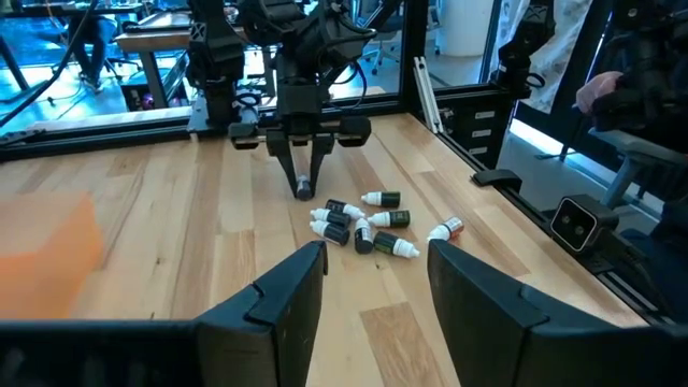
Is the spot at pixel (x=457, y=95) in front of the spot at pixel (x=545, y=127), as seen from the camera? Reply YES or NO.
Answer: YES
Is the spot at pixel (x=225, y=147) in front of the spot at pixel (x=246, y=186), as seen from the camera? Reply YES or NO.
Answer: NO
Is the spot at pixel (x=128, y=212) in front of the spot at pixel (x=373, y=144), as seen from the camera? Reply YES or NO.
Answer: YES
